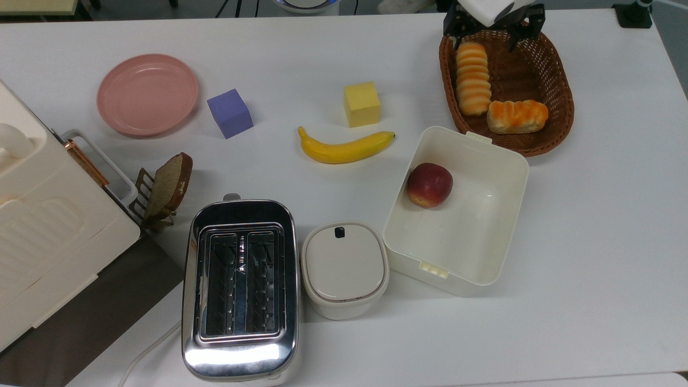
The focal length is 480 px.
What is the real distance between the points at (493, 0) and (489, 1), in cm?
0.6
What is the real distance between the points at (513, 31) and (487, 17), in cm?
15.1
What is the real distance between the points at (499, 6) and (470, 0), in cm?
3.8
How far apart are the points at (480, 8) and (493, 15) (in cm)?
1.8
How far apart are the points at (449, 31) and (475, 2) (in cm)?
14.5
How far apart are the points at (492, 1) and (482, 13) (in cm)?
1.8
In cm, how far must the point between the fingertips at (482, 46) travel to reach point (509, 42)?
4.5
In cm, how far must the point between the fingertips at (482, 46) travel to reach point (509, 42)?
4.5
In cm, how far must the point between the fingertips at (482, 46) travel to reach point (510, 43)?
4.6
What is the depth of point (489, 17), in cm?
62.8
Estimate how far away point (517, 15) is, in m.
0.693
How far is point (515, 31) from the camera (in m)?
0.757
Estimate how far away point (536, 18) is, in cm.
73.1
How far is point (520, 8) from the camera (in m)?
0.680
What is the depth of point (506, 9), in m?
0.637
